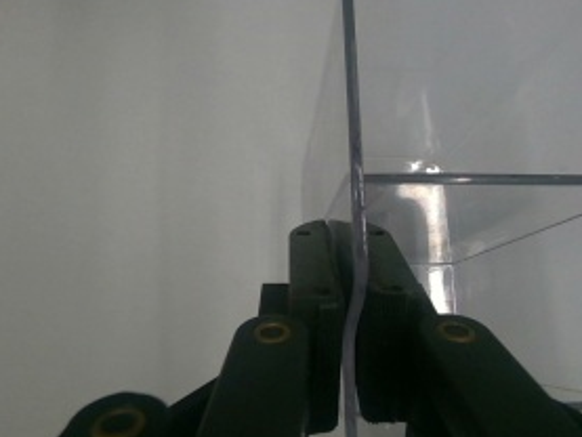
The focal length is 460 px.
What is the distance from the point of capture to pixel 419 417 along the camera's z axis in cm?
7.5

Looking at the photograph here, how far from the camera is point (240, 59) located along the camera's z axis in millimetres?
215

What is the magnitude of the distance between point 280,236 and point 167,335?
0.203 feet

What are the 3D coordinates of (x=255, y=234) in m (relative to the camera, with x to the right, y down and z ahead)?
(-0.015, 0.007, 0.196)

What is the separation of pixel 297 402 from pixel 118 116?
0.18 meters

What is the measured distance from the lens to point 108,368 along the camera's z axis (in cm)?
17.8

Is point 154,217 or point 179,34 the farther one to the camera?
point 179,34

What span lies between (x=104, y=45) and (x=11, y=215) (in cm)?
8.7

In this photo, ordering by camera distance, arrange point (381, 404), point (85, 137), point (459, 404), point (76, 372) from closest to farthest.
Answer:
1. point (459, 404)
2. point (381, 404)
3. point (76, 372)
4. point (85, 137)

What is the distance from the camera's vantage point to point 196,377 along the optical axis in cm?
18.1

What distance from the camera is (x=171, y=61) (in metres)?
0.21

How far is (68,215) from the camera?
191 millimetres

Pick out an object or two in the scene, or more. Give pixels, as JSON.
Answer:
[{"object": "box", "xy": [494, 202]}]

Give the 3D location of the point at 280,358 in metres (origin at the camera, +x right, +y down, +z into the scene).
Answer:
(-0.002, 0.020, 0.066)

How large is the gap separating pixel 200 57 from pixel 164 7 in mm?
32

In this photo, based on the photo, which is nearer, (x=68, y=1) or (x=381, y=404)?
(x=381, y=404)

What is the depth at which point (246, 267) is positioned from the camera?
0.19m

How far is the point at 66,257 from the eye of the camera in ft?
0.61
